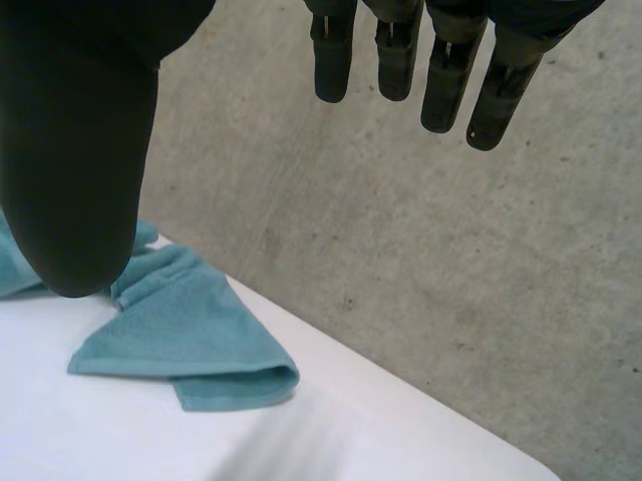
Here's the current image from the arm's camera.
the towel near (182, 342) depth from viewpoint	0.467 m.
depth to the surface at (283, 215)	0.737 m.
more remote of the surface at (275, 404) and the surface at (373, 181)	The surface at (373, 181).
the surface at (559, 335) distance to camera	0.620 m.
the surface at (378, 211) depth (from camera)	0.685 m.
